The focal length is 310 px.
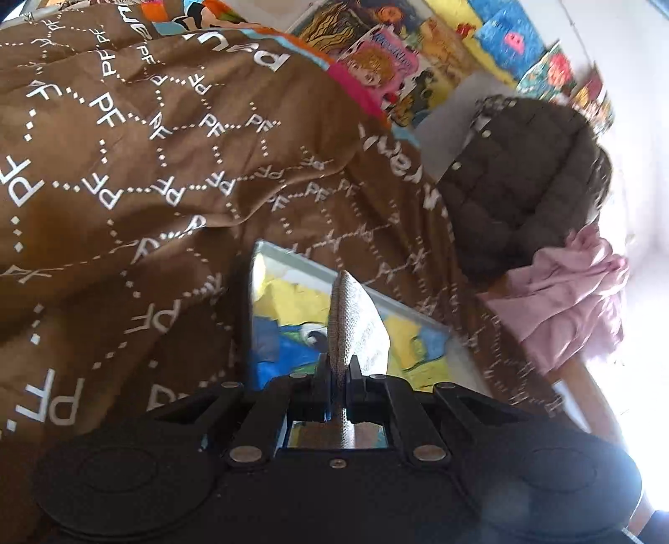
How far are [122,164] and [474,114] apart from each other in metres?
1.147

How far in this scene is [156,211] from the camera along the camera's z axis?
0.216 metres

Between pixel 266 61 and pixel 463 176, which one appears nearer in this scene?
pixel 266 61

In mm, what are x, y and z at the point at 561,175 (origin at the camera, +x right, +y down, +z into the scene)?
(593, -299, 635)

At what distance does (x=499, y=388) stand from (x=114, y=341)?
0.533 metres

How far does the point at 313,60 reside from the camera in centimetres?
46.7

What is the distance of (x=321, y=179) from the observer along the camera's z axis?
429 mm

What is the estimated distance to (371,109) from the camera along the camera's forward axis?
0.560 metres

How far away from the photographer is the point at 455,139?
1.010 metres

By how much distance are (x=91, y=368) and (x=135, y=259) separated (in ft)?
0.235

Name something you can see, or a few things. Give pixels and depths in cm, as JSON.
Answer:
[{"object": "tray", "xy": [293, 262], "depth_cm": 32.1}, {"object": "brown patterned bedspread", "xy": [146, 168], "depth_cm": 22.0}, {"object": "beige fabric pouch", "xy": [349, 324], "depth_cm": 13.8}]

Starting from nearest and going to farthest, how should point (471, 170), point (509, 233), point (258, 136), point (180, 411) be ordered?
point (180, 411) < point (258, 136) < point (509, 233) < point (471, 170)

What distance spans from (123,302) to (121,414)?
6.2cm

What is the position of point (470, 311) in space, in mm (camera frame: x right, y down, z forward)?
(247, 44, 550)

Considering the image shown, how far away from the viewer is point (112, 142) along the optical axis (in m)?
0.177

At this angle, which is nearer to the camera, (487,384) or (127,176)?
(127,176)

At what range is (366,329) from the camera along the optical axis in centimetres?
15.0

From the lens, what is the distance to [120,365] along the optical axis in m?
0.126
